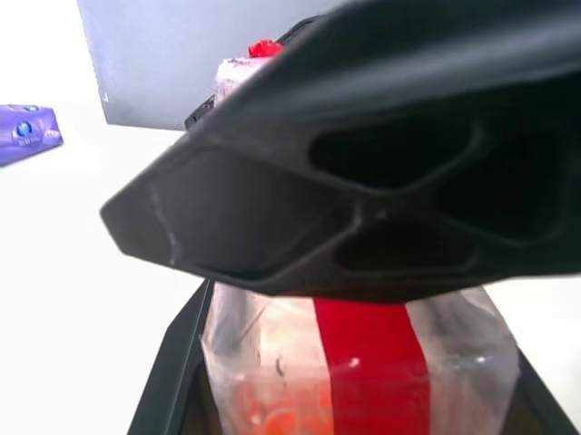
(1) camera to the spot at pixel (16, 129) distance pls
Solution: 0.526 m
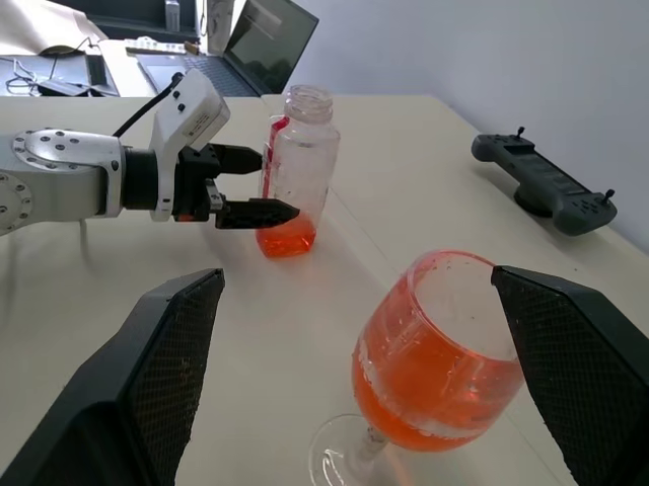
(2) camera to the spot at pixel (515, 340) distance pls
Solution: 0.095 m
